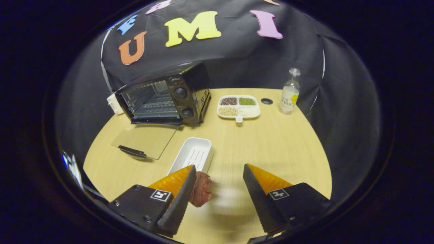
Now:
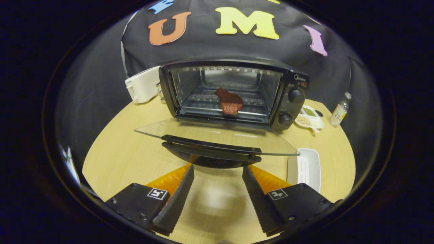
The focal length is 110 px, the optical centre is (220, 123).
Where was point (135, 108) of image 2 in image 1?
[117, 118]
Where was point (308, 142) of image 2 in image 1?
[224, 133]
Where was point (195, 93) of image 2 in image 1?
[147, 102]
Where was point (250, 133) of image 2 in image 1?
[171, 128]
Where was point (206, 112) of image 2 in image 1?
[147, 116]
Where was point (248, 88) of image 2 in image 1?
hidden
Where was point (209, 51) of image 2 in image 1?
[163, 63]
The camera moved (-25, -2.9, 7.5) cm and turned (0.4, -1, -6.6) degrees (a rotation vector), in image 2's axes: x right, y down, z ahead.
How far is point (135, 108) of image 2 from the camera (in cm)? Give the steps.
Match in image 1: (117, 118)
Lens distortion: too large to triangulate
Depth ≈ 41.3 cm
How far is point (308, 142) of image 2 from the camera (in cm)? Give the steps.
Match in image 1: (224, 133)
Lens distortion: too large to triangulate
Depth ≈ 24.3 cm
